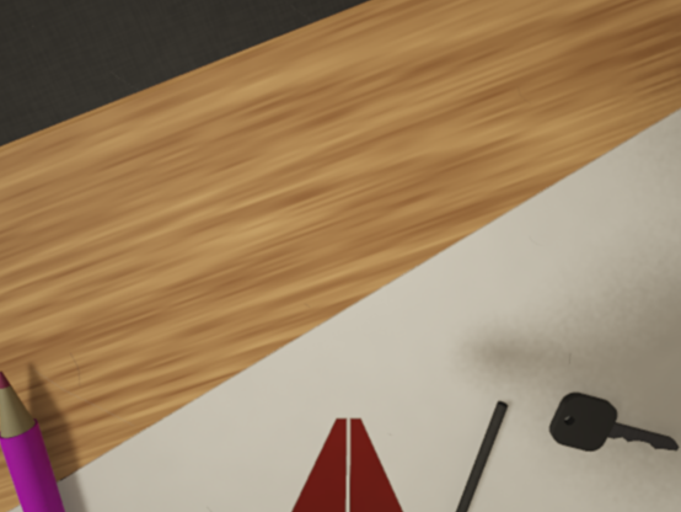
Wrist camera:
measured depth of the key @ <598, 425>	18.5 centimeters.
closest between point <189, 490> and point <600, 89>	Point <600, 89>.
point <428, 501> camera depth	19.8 centimeters.
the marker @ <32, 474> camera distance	17.8 centimeters.
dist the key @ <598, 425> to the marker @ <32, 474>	21.8 centimeters.
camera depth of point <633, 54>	15.6 centimeters.
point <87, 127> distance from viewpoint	15.9 centimeters.
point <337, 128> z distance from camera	16.1 centimeters.
